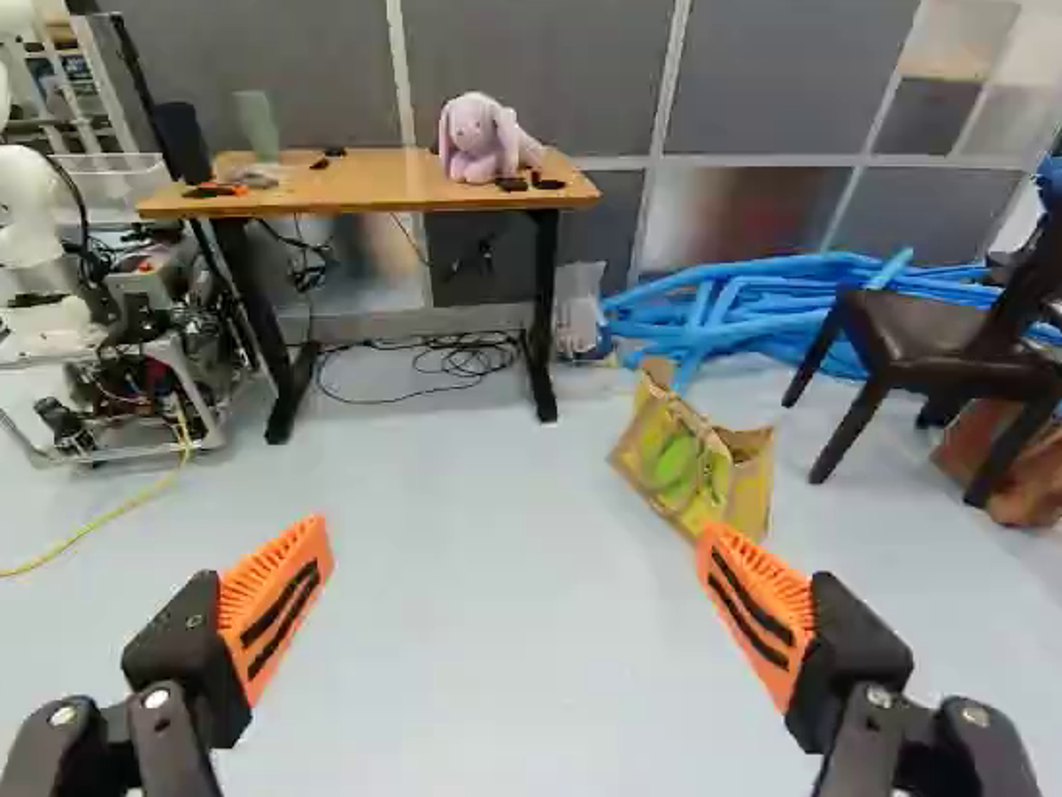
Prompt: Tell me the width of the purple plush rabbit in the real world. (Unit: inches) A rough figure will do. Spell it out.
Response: eight inches

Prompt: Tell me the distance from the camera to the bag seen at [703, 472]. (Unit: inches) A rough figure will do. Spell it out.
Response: forty-five inches

